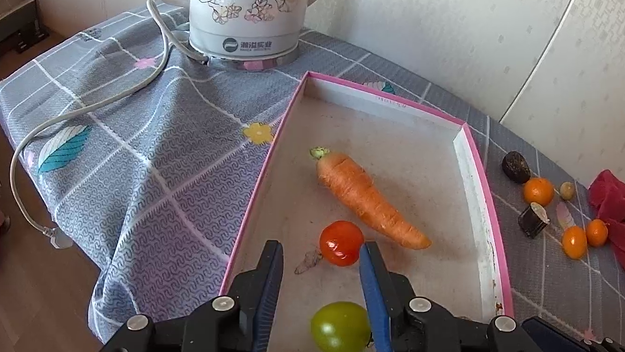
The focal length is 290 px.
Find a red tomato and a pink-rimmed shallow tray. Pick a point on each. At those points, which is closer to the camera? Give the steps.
Red tomato: at (342, 242), depth ≈ 17.3 cm
Pink-rimmed shallow tray: at (482, 186), depth ≈ 23.5 cm
Depths: 17.3 < 23.5
Answer: red tomato
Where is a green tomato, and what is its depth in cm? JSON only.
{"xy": [340, 330], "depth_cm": 12.9}
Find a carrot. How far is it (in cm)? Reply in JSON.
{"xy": [369, 202], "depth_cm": 19.8}
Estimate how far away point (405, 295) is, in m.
0.077
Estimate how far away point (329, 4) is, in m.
0.414
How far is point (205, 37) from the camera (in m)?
0.289
